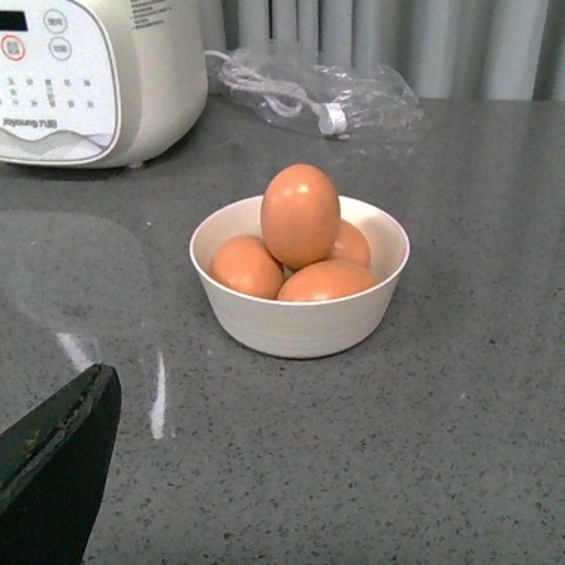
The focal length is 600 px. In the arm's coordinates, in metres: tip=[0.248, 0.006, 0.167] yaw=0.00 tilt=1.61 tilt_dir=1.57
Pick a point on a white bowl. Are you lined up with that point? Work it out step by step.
White bowl: pixel (299, 313)
Going straight down, the gripper lands: below the picture
Offset right in the picture ~ -0.012 m
Offset up in the picture ~ 0.160 m
Picture right, in the arm's axes = (cos(yaw), sin(yaw)) = (cos(0.00), sin(0.00)) = (1.000, 0.000)
Picture up, in the arm's axes = (-sin(yaw), cos(yaw)) = (0.000, 1.000)
Move = offset right * picture right + offset up * picture up = -0.012 * (1.000, 0.000) + 0.160 * (0.000, 1.000) = (-0.012, 0.160) m
New position = tip + move = (0.248, 0.006) + (-0.012, 0.160) = (0.236, 0.166) m
Distance to move = sqrt((-0.012)**2 + 0.160**2) = 0.160 m
Lined up (within 0.02 m)? 0.160 >= 0.02, so no
